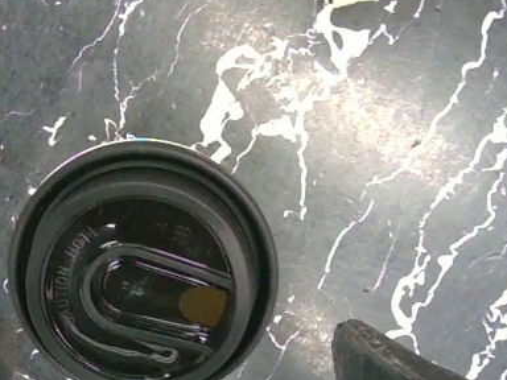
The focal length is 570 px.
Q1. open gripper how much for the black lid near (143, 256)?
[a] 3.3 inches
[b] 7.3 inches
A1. a

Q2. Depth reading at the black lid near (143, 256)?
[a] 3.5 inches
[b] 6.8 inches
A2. b

